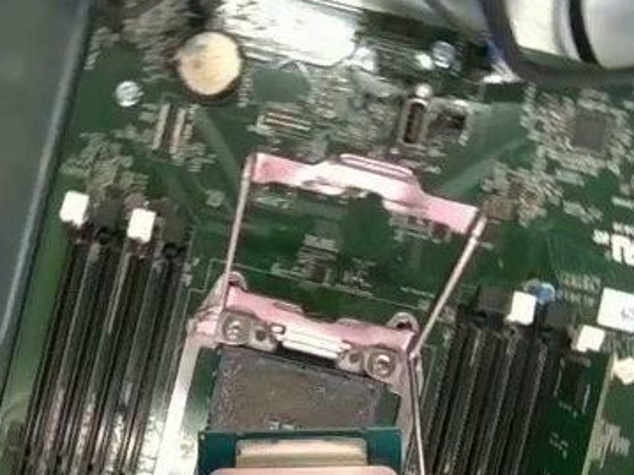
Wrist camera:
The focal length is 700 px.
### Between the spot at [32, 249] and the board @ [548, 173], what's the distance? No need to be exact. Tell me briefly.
roughly 168 mm

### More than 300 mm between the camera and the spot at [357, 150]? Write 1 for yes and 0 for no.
0

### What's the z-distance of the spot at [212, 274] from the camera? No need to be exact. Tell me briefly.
Roughly 224 mm from the viewpoint.

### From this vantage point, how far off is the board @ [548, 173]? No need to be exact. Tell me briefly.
Estimated at 233 mm.

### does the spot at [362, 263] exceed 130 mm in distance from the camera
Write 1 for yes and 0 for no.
1

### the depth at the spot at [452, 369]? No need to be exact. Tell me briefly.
Roughly 225 mm from the viewpoint.

